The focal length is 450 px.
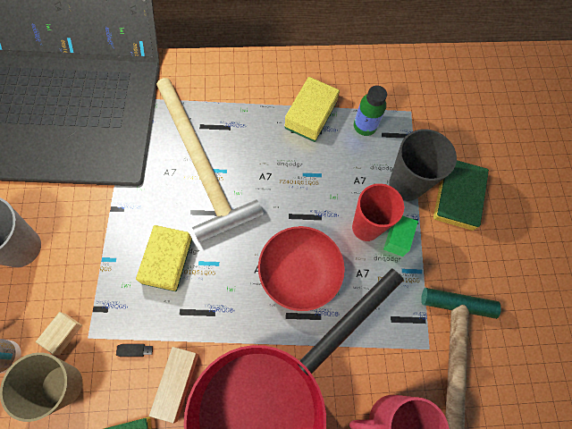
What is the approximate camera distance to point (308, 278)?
0.694 m

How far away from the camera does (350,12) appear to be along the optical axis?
1785mm

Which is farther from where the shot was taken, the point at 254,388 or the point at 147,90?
the point at 147,90

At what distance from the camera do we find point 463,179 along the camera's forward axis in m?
0.741

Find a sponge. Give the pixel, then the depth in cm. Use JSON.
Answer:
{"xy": [164, 258], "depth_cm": 66.7}

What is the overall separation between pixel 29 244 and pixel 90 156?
17.1 cm

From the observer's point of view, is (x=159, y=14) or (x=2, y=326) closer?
(x=2, y=326)

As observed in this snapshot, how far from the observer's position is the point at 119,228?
2.342 feet

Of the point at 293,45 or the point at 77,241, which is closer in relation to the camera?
the point at 77,241

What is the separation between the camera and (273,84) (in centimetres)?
81.8

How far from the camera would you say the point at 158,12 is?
1.750m

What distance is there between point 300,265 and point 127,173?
1.040 feet

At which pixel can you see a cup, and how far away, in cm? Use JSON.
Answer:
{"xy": [38, 386], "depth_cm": 62.0}

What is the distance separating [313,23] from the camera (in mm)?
1760

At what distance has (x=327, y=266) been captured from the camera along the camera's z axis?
696 mm

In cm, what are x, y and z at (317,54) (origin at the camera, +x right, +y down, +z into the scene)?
(5.9, -29.9, 84.5)

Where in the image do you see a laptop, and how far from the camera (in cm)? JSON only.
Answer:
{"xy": [77, 90], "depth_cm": 78.2}

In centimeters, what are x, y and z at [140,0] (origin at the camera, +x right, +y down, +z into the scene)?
(-24.0, -35.4, 74.9)

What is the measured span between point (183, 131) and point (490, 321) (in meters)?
0.568

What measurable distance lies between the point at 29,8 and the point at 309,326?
69.4cm

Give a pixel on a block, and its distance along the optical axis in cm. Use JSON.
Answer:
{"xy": [173, 385], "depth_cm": 61.1}
